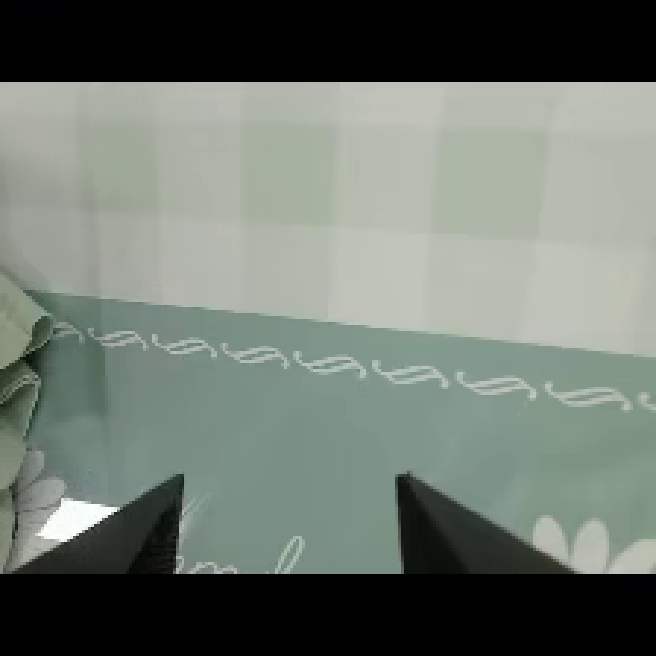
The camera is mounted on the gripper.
farther of the spot at [344, 458] and the spot at [534, 232]: The spot at [344, 458]
direct distance the spot at [344, 458]–the spot at [508, 317]: 10.1cm
point-to-point distance the spot at [534, 232]–the spot at [238, 106]: 13.0cm
lens-to-spot at [508, 317] distance: 27.6cm
the spot at [238, 106] camera distance: 27.9cm
